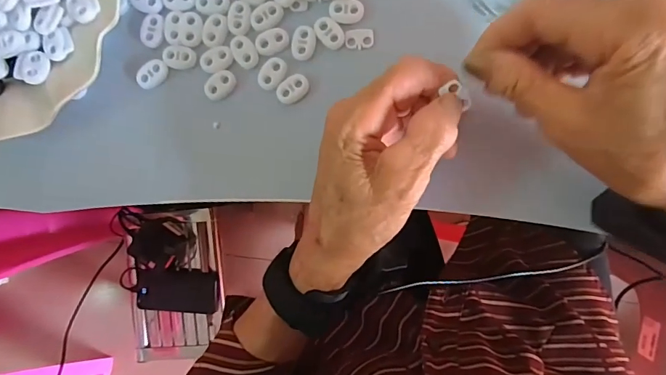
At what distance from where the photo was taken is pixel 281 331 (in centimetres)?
27.6

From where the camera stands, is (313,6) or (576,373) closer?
(313,6)

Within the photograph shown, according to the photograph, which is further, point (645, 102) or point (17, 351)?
point (17, 351)

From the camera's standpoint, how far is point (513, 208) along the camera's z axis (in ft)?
0.885

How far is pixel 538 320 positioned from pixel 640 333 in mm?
449

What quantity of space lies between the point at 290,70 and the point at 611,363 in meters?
0.365

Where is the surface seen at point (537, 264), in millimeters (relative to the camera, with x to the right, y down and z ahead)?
(212, 79, 439)

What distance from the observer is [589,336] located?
0.379 m

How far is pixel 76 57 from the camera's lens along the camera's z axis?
0.908ft

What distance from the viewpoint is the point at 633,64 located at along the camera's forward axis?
0.159 meters

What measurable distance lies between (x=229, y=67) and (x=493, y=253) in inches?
13.91

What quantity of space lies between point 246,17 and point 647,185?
0.235 m

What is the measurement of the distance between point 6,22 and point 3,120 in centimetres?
6.1

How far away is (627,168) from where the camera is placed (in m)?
0.169

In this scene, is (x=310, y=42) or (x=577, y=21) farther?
(x=310, y=42)

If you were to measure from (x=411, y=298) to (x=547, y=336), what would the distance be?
12.7cm

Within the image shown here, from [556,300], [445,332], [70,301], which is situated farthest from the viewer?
[70,301]

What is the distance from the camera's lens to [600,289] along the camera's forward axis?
425mm

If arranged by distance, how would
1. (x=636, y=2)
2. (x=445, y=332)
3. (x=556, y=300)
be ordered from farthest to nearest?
(x=556, y=300) → (x=445, y=332) → (x=636, y=2)

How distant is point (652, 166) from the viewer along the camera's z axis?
16.4 centimetres

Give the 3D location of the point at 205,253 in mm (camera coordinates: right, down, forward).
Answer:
(-249, 129, 836)

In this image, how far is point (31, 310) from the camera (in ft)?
2.739

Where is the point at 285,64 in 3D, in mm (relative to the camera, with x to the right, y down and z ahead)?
(-31, -79, 272)
